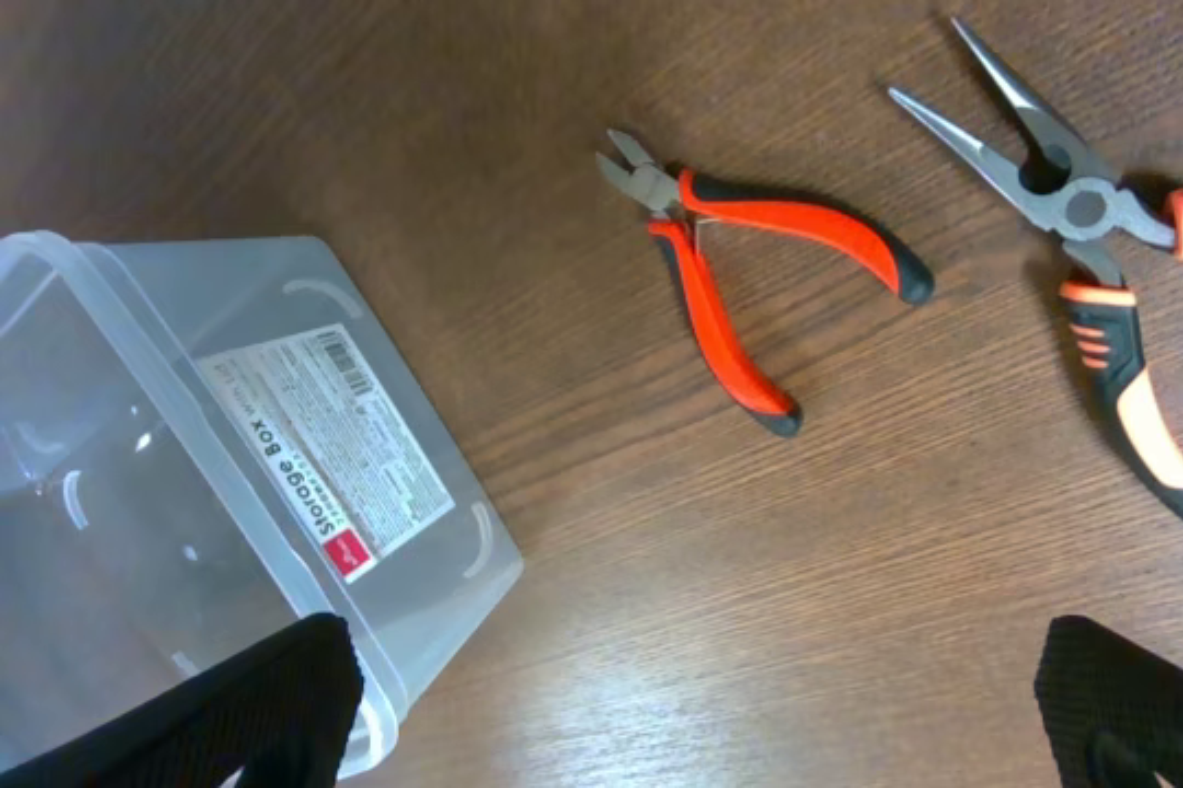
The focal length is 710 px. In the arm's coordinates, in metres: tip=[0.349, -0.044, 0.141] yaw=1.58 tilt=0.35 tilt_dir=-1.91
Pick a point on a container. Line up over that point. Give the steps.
Container: at (242, 491)
Going straight down, the gripper lands at: (850, 363)
Gap right in the picture ≈ -0.160 m
Gap up in the picture ≈ -0.030 m
Picture right, in the arm's axes = (cos(yaw), sin(yaw)) = (cos(1.58), sin(1.58)) = (-0.009, 1.000)
Picture up, in the arm's axes = (-sin(yaw), cos(yaw)) = (-1.000, -0.009)
Move = gap right * picture right + gap up * picture up = -0.160 * (-0.009, 1.000) + (-0.030) * (-1.000, -0.009) = (0.031, -0.160) m
New position = tip + move = (0.349, -0.044) + (0.031, -0.160) = (0.380, -0.204) m
Distance to move = sqrt(0.031^2 + (-0.160)^2) = 0.163 m
Lined up before the move (within 0.02 m)? 0.163 >= 0.02, so no
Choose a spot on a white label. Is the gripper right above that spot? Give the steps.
White label: at (294, 384)
Going straight down, the gripper lands at: (850, 363)
Gap right in the picture ≈ -0.176 m
Gap up in the picture ≈ -0.008 m
Picture right, in the arm's axes = (cos(yaw), sin(yaw)) = (cos(1.58), sin(1.58)) = (-0.009, 1.000)
Picture up, in the arm's axes = (-sin(yaw), cos(yaw)) = (-1.000, -0.009)
Move = gap right * picture right + gap up * picture up = -0.176 * (-0.009, 1.000) + (-0.008) * (-1.000, -0.009) = (0.010, -0.176) m
New position = tip + move = (0.349, -0.044) + (0.010, -0.176) = (0.359, -0.220) m
Distance to move = sqrt(0.010^2 + (-0.176)^2) = 0.176 m
Lined up (within 0.02 m)? 0.176 >= 0.02, so no
